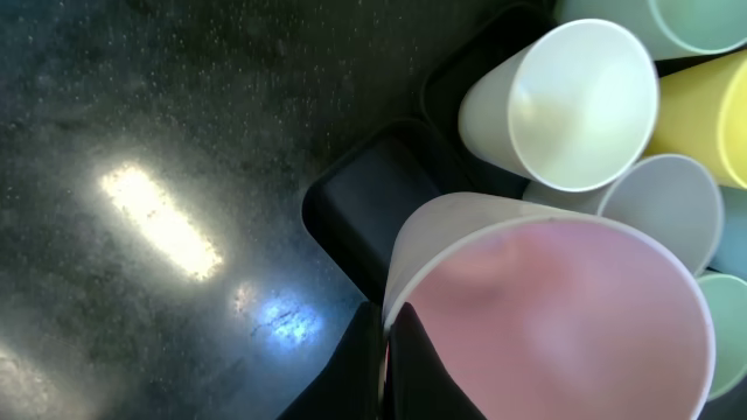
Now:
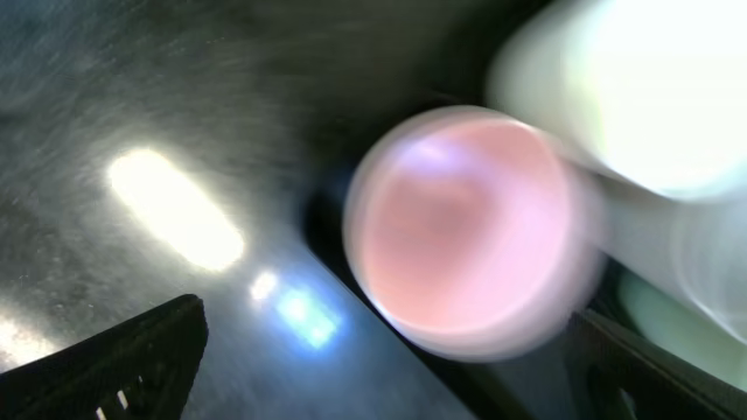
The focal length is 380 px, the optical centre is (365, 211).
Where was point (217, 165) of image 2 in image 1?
[234, 168]
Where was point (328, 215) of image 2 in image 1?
[322, 213]
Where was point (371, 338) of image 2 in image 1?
hidden
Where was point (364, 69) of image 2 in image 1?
[356, 97]
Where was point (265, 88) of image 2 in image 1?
[276, 109]
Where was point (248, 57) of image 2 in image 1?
[264, 84]
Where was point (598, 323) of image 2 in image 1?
on the gripper
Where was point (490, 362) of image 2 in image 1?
hidden
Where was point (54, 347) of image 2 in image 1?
hidden
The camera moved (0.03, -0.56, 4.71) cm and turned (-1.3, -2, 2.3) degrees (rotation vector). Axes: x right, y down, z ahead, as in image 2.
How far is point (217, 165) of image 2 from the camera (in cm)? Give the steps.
In image 1: (234, 168)
Lens distortion: small
Corrected for the turn = (234, 168) rotated by (1.3, 2, -2.3) degrees = (247, 165)
Disparity in x = 247 - 217 = 30 px
Pixels from centre = 247 - 365 = -118 px
Depth = (focal length × move right - pixels from centre × move ahead) / disparity = (380 × 0.03 - (-118) × 4.71) / 30 = (11.4 - (-555.78)) / 30 = 567.18 / 30 = 18.9 cm
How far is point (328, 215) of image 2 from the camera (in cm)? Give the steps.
In image 1: (322, 213)
Lens distortion: small
Corrected for the turn = (322, 213) rotated by (1.3, 2, -2.3) degrees = (335, 206)
Disparity in y = 206 - 215 = -9 px, too small to triangulate
Depth by eye ≈ 20.2 cm
